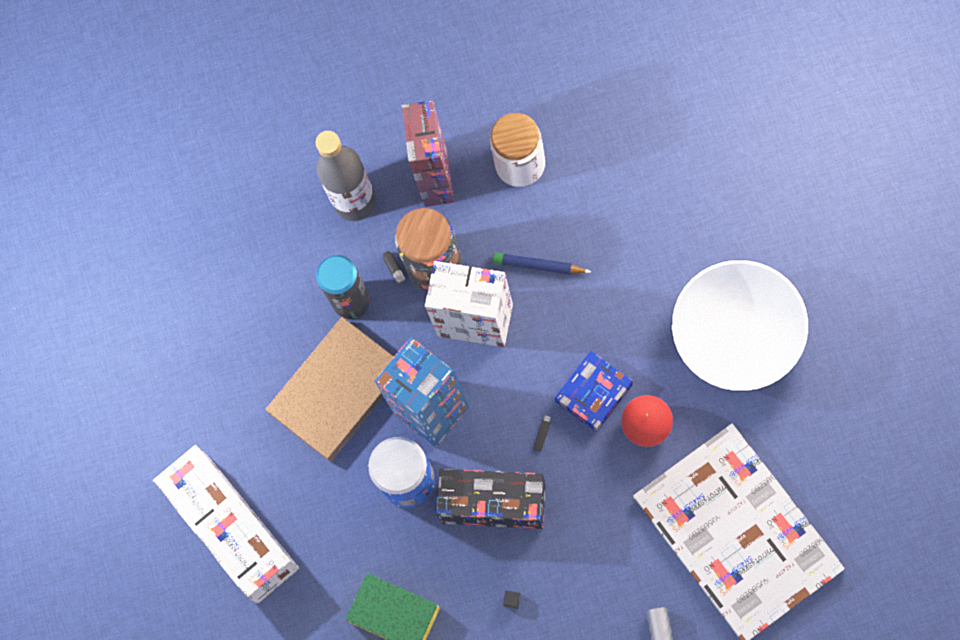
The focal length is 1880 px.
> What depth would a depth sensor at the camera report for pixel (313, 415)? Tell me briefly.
Seen from the camera, pixel (313, 415) lies at a depth of 250 centimetres.
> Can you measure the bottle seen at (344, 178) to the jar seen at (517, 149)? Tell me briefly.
Straight-line distance, the bottle seen at (344, 178) to the jar seen at (517, 149): 23 centimetres.
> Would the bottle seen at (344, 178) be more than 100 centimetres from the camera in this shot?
yes
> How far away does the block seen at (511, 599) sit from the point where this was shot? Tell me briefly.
In camera coordinates, the block seen at (511, 599) has a depth of 243 centimetres.
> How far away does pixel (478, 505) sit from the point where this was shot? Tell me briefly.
The range from the camera to pixel (478, 505) is 241 centimetres.
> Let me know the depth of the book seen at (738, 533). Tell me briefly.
The range from the camera to the book seen at (738, 533) is 243 centimetres.
